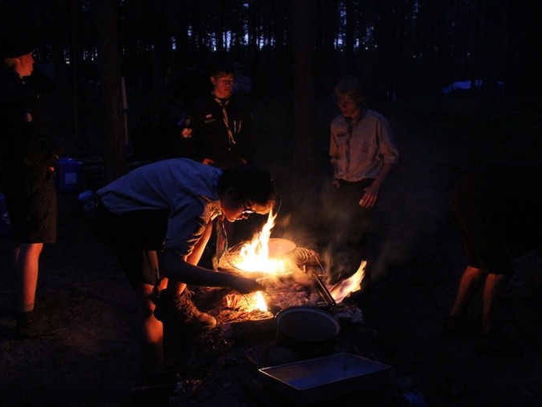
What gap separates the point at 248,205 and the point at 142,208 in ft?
2.35

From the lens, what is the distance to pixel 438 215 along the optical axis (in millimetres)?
6992

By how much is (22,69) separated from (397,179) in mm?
6758

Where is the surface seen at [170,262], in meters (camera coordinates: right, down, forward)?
(-0.54, 0.32, 2.51)

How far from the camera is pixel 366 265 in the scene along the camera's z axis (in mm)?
5100

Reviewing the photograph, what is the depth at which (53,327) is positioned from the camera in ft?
12.7

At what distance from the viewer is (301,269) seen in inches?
153

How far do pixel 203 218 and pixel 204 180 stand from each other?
254 mm

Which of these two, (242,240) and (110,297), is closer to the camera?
(110,297)

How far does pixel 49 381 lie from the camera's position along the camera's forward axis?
337cm

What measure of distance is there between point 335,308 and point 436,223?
3.79m

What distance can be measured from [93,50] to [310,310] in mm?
41121

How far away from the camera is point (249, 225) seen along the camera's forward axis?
5812 mm

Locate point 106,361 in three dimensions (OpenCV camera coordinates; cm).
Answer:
(-132, 126, 372)

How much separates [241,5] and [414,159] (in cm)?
3538

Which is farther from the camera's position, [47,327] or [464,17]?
[464,17]

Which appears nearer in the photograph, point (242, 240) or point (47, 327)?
point (47, 327)

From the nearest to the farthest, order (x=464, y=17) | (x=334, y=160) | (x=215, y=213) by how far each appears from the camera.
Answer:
(x=215, y=213)
(x=334, y=160)
(x=464, y=17)

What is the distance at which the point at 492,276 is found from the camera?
12.3 feet

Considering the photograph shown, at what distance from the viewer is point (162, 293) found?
9.94ft

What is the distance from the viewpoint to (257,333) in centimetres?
313

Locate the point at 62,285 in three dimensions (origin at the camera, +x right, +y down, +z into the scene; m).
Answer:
(-2.17, 0.86, 4.84)

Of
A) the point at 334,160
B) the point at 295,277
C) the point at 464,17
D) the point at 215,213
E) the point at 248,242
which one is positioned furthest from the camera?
the point at 464,17
